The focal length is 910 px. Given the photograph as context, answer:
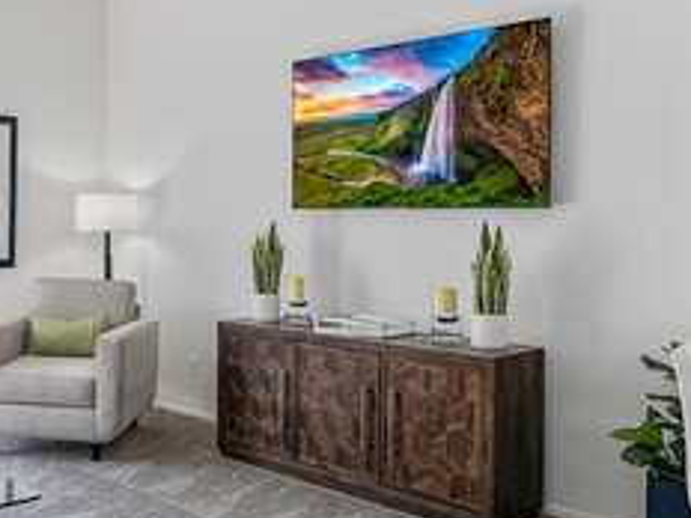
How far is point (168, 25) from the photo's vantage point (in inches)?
223

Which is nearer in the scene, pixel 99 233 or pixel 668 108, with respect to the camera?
pixel 668 108

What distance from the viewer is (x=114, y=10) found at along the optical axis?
604 centimetres

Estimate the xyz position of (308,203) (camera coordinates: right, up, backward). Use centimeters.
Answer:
(-22, 30, -484)

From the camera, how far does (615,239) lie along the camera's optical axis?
3.98 m

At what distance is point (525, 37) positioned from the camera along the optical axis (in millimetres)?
4050

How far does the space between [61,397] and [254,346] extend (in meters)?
1.01

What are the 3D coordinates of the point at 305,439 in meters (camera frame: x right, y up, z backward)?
(-0.22, -0.84, -4.36)

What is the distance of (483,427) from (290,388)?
101 centimetres

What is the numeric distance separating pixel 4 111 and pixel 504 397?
358 centimetres

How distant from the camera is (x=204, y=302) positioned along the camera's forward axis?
17.9 ft

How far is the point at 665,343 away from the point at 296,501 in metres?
1.63

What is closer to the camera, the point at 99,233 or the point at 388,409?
the point at 388,409

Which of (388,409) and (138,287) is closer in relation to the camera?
(388,409)

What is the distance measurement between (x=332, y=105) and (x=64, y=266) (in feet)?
7.68

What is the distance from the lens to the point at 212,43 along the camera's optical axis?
5390mm

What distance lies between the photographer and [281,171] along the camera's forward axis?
5.07 m

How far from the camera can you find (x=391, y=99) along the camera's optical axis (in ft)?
14.7

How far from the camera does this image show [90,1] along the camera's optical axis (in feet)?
19.7

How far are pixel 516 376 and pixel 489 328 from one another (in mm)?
214

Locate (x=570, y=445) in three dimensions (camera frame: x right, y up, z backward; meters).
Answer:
(0.90, -0.77, -4.12)
